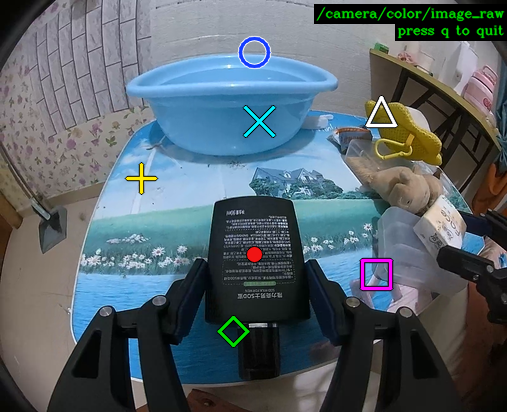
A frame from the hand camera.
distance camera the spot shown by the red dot Maybe 11.2 centimeters.
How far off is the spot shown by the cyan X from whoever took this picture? Roughly 16.2 centimeters.
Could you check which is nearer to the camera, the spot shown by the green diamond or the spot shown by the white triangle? The nearer one is the spot shown by the green diamond.
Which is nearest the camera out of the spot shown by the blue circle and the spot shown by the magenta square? Should be the spot shown by the magenta square.
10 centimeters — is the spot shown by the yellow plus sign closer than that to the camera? No.
